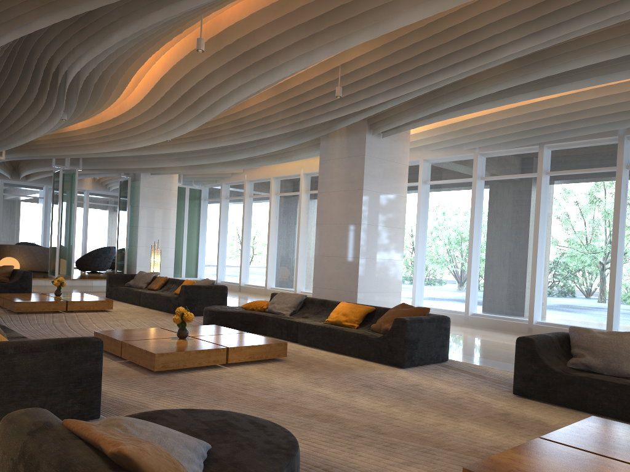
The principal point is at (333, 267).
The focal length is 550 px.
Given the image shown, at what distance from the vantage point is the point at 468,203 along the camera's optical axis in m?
11.4

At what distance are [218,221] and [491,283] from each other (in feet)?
34.6

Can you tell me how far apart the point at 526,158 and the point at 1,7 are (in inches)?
340

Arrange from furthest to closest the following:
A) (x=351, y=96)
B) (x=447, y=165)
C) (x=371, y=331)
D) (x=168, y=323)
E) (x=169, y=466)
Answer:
(x=447, y=165) > (x=168, y=323) > (x=351, y=96) > (x=371, y=331) > (x=169, y=466)

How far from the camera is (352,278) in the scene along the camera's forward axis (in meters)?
10.0

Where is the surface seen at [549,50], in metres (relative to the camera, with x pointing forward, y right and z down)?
(6.26, 2.48, -2.49)

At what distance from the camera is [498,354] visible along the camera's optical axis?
7667mm

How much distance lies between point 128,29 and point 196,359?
143 inches

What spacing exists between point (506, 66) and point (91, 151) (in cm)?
1059

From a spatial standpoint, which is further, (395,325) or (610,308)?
(610,308)

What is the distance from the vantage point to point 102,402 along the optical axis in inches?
166

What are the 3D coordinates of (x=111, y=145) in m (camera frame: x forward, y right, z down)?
(12.91, -5.27, -2.89)

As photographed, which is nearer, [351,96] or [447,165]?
[351,96]

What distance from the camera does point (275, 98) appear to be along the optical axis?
9478 mm

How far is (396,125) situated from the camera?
919 cm

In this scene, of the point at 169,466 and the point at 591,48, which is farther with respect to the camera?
the point at 591,48

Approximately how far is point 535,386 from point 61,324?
22.1 ft

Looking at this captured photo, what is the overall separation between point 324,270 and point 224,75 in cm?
422

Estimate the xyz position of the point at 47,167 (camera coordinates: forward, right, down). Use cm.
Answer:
(1732, -908, -318)

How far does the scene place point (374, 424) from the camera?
404 centimetres

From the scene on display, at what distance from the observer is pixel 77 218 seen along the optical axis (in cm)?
2297

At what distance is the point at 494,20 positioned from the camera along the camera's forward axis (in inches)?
221

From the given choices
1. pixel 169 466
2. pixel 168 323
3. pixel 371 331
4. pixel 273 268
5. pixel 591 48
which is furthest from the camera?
pixel 273 268
